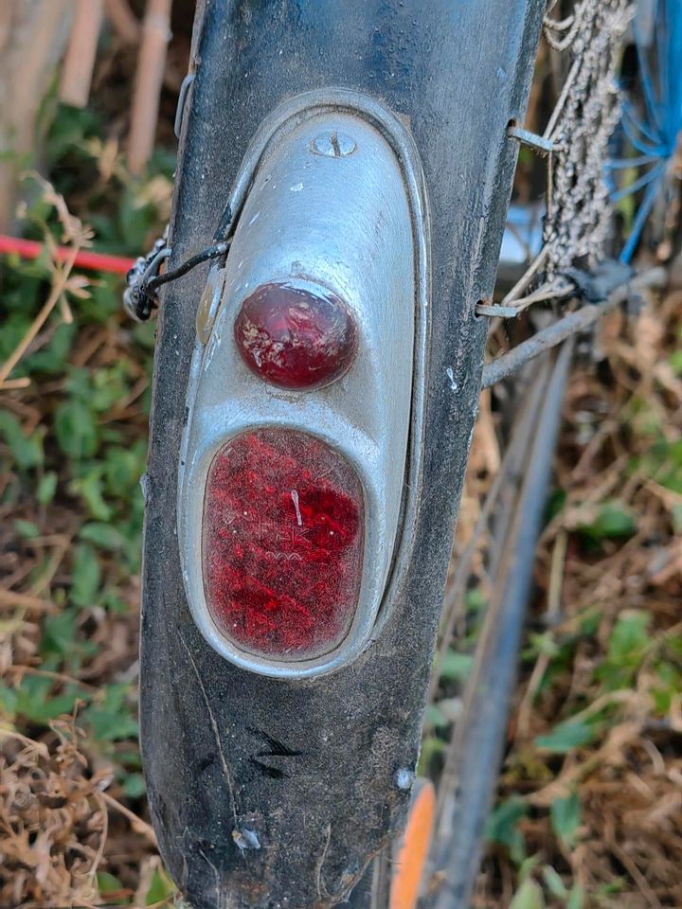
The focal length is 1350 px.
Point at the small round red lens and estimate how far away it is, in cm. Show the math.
Location: (296, 335)
Edge pixels: (236, 319), (355, 351)
Size in pixels = √((355 - 236)² + (351 - 319)²) = 123 px
Actual size ≈ 2.3 cm
Depth = focal length · actual size / size in pixels = 1350 · 2.3 / 123 = 25.2 cm
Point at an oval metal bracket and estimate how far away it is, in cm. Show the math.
Location: (377, 264)
Edge pixels: (301, 676), (339, 89)
Size in pixels = √((339 - 301)² + (676 - 89)²) = 588 px
Actual size ≈ 11.5 cm
Depth = focal length · actual size / size in pixels = 1350 · 11.5 / 588 = 26.4 cm
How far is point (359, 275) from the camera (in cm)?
25.5
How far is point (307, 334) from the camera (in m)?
0.247
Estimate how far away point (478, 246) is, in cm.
28.3
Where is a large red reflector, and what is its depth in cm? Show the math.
Location: (282, 543)
Edge pixels: (277, 429), (288, 658)
Size in pixels = √((288 - 277)² + (658 - 429)²) = 229 px
Actual size ≈ 4.5 cm
Depth = focal length · actual size / size in pixels = 1350 · 4.5 / 229 = 26.5 cm
